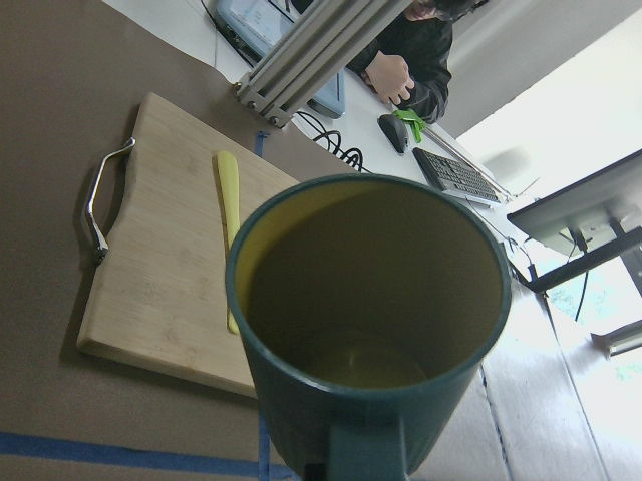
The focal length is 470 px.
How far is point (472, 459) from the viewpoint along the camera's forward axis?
0.52 m

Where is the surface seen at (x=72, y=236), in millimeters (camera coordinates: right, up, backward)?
(-169, 4, -317)

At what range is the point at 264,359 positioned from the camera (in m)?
0.11

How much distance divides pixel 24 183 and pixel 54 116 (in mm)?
60

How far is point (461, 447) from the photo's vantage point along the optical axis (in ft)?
1.71

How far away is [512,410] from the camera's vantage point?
0.65 m

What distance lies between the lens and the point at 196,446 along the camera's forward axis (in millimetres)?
332

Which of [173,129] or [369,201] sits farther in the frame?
[173,129]

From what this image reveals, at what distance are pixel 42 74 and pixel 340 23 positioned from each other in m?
0.27

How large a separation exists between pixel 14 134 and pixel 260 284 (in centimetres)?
24.6

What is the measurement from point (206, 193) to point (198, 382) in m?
0.16

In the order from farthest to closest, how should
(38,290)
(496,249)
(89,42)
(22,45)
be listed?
(89,42) → (22,45) → (38,290) → (496,249)

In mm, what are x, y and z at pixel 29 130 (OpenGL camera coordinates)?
(-197, 76, -313)

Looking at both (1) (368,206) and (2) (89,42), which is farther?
(2) (89,42)

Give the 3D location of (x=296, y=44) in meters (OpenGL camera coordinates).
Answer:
(-0.026, 0.206, -0.483)

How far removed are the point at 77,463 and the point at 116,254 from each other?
132 mm

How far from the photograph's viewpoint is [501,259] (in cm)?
13.7

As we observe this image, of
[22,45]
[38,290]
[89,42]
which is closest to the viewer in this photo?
[38,290]

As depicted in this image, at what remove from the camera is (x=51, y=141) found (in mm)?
325

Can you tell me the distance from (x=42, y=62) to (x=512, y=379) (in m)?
0.68

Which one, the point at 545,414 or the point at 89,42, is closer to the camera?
the point at 89,42

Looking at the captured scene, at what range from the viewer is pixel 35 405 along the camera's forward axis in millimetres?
269

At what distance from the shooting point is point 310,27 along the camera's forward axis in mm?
471
